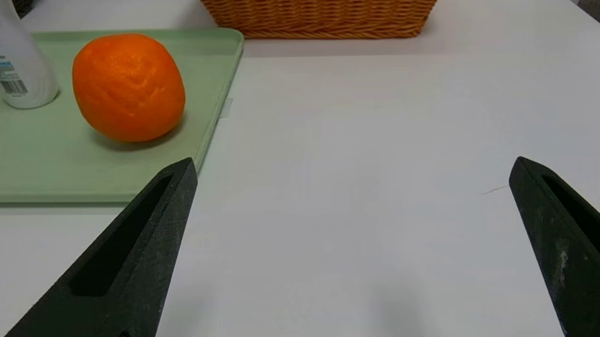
<question>Let me know the depth of the spot at pixel <584, 282>.</question>
<answer>3.1 inches</answer>
<question>In the actual world, the spot at pixel <388, 151> is how far from the spot at pixel <489, 112>?</question>
<answer>4.0 inches</answer>
<question>nearer the camera? the spot at pixel <405, 317> or the spot at pixel <45, 256></question>
<answer>the spot at pixel <405, 317></answer>
<question>What's the z-distance of the spot at pixel <388, 151> from the camera?</question>
<answer>11.5 inches</answer>
<question>Which is nearer to us in this shot, the spot at pixel <489, 112> or the spot at pixel <338, 181>?</question>
<answer>the spot at pixel <338, 181></answer>
<question>Let me know the depth of the spot at pixel <303, 225>.</question>
<answer>9.5 inches</answer>
